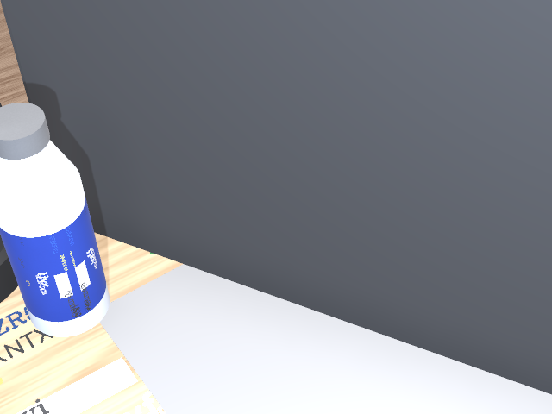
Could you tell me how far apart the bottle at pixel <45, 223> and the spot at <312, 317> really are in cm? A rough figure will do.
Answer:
17
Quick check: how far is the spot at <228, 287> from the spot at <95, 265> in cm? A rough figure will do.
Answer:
9
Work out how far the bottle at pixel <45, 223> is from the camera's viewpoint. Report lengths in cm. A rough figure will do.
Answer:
46
